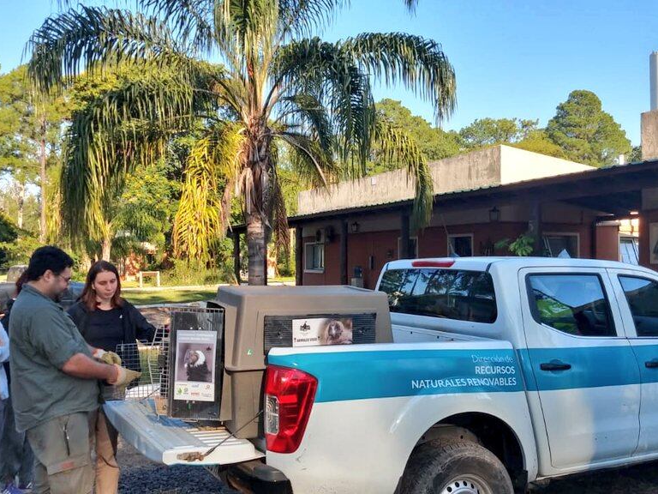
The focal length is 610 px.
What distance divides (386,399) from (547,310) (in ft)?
4.64

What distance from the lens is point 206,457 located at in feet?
9.40

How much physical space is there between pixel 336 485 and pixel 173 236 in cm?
656

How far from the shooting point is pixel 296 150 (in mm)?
10777

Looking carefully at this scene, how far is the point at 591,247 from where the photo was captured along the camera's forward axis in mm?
14698

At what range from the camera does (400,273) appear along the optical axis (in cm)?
480

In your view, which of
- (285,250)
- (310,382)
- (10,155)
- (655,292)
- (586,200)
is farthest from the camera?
(10,155)

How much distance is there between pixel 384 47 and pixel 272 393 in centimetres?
757

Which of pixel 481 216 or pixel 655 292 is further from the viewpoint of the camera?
pixel 481 216

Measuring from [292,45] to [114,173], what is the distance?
10.9 ft

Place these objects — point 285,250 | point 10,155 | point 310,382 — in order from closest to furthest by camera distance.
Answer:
point 310,382 < point 285,250 < point 10,155

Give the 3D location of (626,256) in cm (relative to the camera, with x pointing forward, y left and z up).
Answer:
(1549, -738, -22)

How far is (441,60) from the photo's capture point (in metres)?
9.57

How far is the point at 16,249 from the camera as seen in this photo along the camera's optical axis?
44.7m

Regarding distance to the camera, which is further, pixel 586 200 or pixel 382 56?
pixel 586 200

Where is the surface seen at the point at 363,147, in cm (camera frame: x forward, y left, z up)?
(876, -49, 141)

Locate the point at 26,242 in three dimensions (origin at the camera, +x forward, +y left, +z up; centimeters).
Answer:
(4332, 2161, 34)

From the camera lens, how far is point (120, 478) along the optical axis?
4.81m

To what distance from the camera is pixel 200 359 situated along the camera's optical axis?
3110mm

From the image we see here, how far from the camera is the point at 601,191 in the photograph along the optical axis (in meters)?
10.3

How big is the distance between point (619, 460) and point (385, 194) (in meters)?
18.3

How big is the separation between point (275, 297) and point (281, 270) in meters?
41.1

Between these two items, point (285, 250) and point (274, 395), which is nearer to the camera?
point (274, 395)
